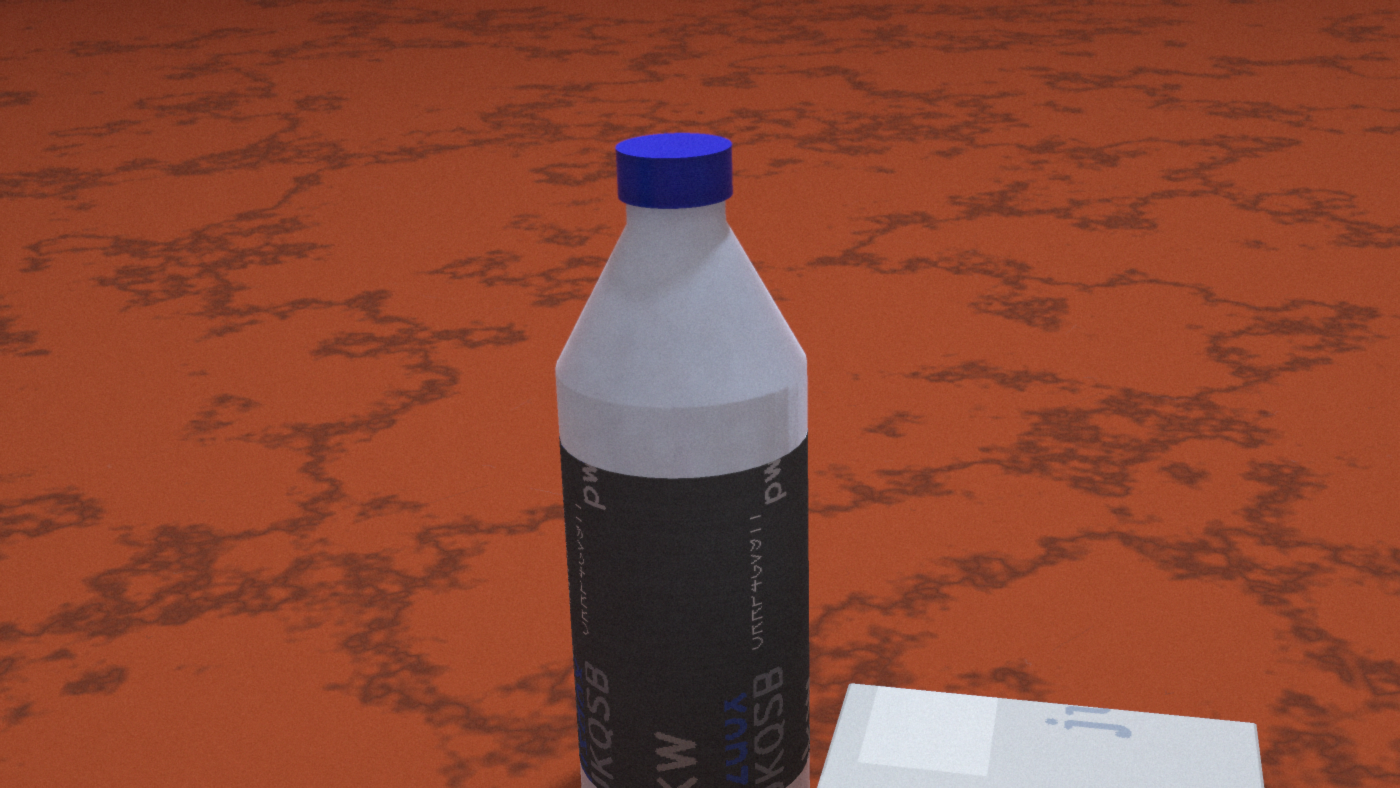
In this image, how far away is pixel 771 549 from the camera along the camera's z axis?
44.2 cm

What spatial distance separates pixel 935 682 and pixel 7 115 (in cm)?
128.3

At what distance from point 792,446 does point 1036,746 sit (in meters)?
0.099

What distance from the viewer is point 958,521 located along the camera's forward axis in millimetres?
668

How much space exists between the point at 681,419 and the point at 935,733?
9.9cm

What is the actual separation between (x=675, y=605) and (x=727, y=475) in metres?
0.039

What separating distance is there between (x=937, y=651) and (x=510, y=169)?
0.790m

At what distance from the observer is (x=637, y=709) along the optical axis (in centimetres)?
45.3

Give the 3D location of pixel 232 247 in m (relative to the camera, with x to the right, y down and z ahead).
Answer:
(-0.306, -0.096, 1.091)

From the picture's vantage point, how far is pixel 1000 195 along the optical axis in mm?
1162

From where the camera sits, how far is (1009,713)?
41.2 centimetres

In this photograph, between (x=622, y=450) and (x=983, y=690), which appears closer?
(x=622, y=450)

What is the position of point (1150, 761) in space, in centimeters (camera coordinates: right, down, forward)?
(10.6, 8.6, 39.1)

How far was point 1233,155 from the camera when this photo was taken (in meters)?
1.256

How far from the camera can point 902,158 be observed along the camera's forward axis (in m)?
1.278

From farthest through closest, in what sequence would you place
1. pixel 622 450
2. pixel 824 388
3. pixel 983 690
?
pixel 824 388
pixel 983 690
pixel 622 450

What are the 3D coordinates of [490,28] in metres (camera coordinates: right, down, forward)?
(-0.250, -0.436, 1.988)

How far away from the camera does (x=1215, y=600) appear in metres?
0.600

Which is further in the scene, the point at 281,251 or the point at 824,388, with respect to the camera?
the point at 281,251

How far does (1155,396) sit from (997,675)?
279 mm

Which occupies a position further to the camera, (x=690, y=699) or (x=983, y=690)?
(x=983, y=690)

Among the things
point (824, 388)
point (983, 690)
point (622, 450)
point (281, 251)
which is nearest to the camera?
point (622, 450)

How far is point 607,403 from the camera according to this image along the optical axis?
424 millimetres
